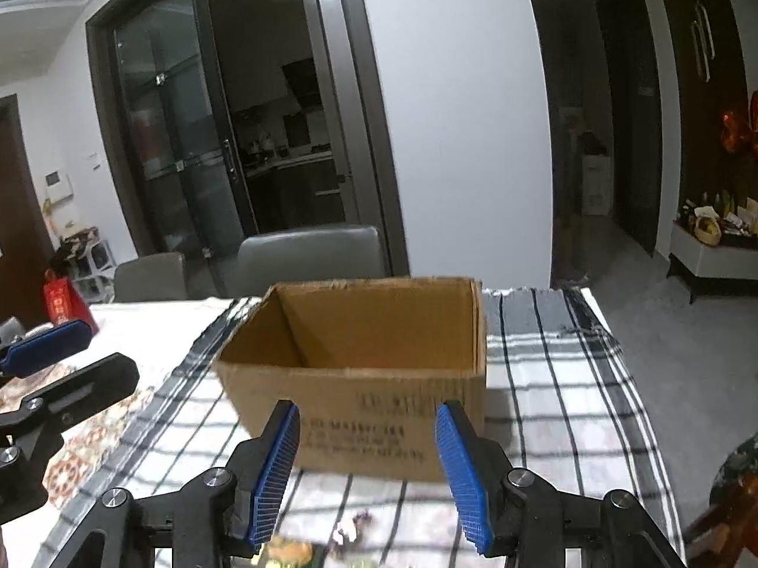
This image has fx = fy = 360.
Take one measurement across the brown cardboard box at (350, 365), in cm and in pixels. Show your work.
Real size: about 20.0 cm
Edge pixels: (350, 281), (350, 472)
Size in pixels = 472 - 281 = 191 px
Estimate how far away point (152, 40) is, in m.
1.201
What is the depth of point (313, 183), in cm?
337.3
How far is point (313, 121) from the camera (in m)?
3.426
